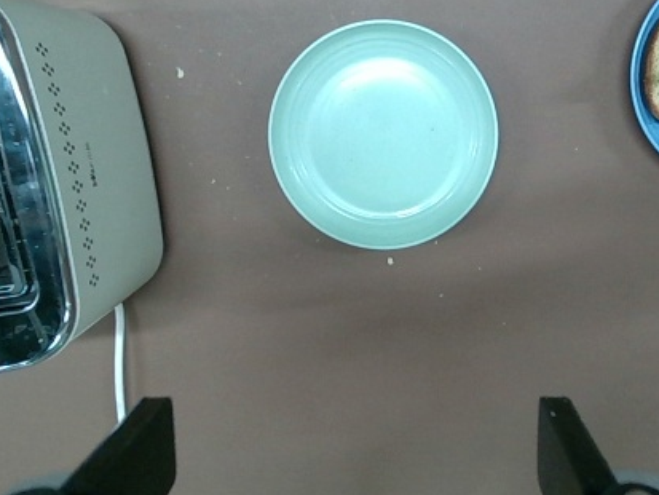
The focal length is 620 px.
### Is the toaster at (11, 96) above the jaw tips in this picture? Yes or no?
yes

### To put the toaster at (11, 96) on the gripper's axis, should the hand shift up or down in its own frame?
up

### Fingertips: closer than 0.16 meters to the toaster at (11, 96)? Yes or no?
no

